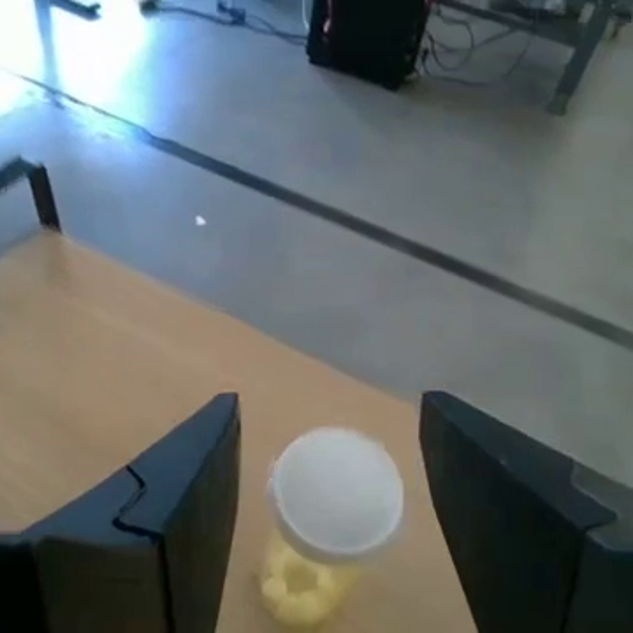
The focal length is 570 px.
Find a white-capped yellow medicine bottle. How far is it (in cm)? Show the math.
Pixel: (334, 489)
Opposite edges: (277, 523), (392, 535)
Span in pixels = √((392 − 277)² + (535 − 523)²) = 116 px
Actual span ≈ 2.2 cm
Depth = focal length × actual span ÷ span in pixels = 570 × 2.2 ÷ 116 = 10.8 cm
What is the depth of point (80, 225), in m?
1.757
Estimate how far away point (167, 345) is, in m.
0.207
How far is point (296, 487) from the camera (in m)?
0.110
